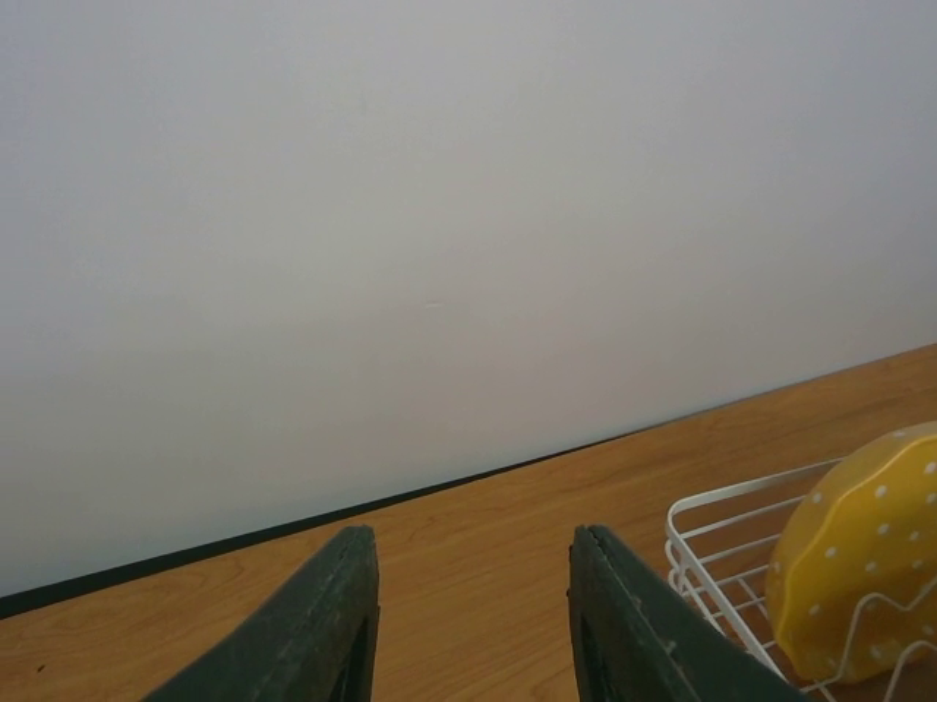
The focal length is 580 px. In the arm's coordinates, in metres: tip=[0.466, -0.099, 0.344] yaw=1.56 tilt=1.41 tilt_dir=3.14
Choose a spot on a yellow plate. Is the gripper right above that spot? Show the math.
Yellow plate: at (860, 537)
Going straight down, the gripper lands: below the picture
Error right in the picture ≈ 0.227 m
Error up in the picture ≈ 0.160 m
Picture right, in the arm's axes = (cos(yaw), sin(yaw)) = (cos(1.56), sin(1.56)) = (0.011, 1.000)
Picture up, in the arm's axes = (-sin(yaw), cos(yaw)) = (-1.000, 0.011)
Move = error right · picture right + error up · picture up = 0.227 · (0.011, 1.000) + 0.160 · (-1.000, 0.011) = (-0.158, 0.229) m
New position = tip + move = (0.466, -0.099) + (-0.158, 0.229) = (0.308, 0.130) m
Distance to move = √((-0.158)² + 0.229²) = 0.278 m
Lined up (within 0.02 m)? 0.278 ≥ 0.02, so no
